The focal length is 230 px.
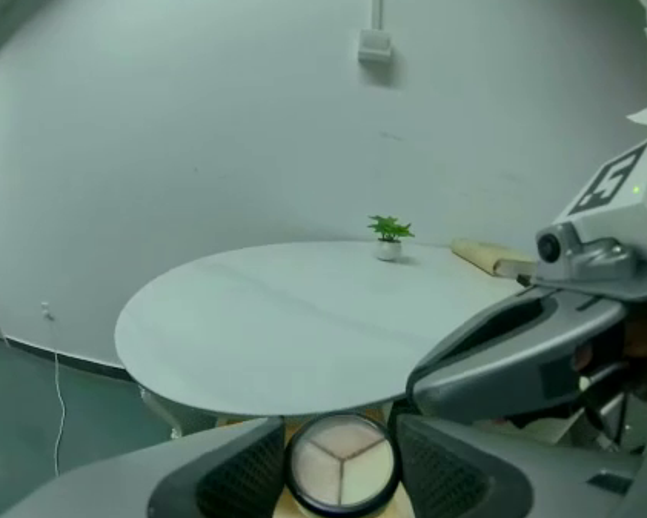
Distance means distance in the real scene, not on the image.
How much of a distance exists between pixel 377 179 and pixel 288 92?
1.203 feet

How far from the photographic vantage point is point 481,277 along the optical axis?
44.5cm

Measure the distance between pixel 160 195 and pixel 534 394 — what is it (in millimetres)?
972

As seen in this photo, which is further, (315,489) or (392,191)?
(392,191)

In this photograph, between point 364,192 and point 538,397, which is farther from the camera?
point 364,192

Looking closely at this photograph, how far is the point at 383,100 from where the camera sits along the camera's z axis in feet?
2.04

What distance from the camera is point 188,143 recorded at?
26.73 inches

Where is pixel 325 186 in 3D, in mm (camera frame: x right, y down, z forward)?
(3, -218, 697)

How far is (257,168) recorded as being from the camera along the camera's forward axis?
694 mm

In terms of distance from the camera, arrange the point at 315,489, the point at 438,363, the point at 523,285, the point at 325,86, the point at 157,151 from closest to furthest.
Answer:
the point at 315,489 → the point at 438,363 → the point at 523,285 → the point at 325,86 → the point at 157,151

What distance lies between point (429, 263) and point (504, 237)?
0.43 meters

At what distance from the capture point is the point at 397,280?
422mm

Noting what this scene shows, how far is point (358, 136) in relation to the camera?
2.143 ft

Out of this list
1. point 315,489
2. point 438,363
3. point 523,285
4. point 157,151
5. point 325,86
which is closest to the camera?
point 315,489

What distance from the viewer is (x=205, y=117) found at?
2.154ft

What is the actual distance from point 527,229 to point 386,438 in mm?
960

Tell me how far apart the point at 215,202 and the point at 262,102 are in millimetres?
335

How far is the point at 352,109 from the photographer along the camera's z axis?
63.4 cm

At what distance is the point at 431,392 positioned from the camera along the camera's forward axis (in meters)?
0.09

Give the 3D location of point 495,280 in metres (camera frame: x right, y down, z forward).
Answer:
(0.375, 0.035, 0.430)

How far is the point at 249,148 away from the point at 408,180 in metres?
0.48

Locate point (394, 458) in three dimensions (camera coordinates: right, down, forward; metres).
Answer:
(0.028, 0.081, 0.070)
